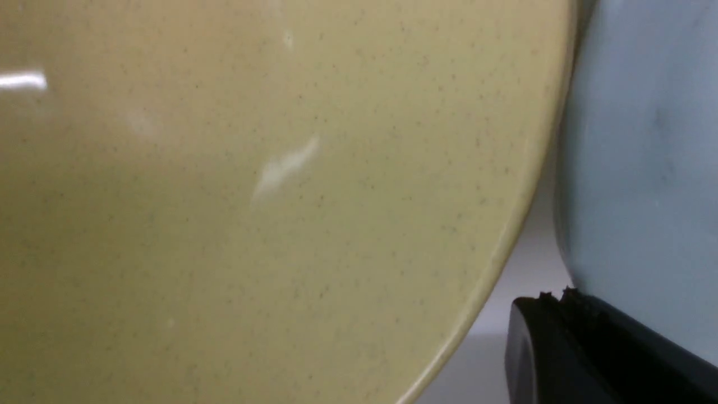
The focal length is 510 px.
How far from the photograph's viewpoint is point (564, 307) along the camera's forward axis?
110mm

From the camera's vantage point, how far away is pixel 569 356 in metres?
0.092

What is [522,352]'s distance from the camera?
0.346 ft

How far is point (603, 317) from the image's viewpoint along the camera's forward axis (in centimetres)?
10.3

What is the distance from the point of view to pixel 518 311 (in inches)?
4.32

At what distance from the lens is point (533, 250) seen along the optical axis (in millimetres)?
191

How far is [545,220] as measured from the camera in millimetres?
184

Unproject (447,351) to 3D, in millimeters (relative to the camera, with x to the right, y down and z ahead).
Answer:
(16, 27, 97)

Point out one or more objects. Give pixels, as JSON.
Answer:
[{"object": "plate", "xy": [645, 141]}, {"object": "bowl", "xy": [252, 197]}]

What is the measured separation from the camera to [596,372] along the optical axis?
8.8 cm

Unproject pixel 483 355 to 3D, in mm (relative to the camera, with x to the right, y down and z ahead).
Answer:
(51, 62, 213)
